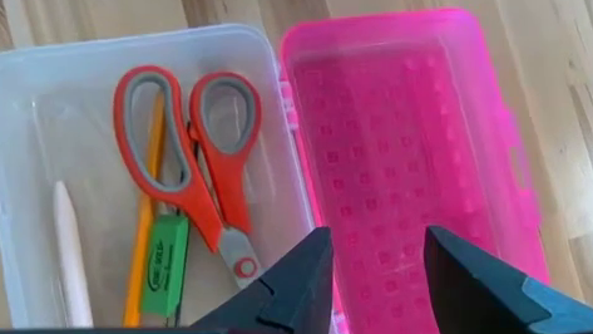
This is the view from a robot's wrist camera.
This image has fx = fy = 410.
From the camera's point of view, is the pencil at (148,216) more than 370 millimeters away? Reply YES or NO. NO.
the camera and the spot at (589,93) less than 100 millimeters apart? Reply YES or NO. NO.
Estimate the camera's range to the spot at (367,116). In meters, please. About 0.26 meters.
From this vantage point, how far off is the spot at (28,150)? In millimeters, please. Roughly 219 millimeters from the viewpoint.
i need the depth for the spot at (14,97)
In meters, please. The depth is 0.21 meters.
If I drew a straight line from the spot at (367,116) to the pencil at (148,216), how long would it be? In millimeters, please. approx 141 millimeters
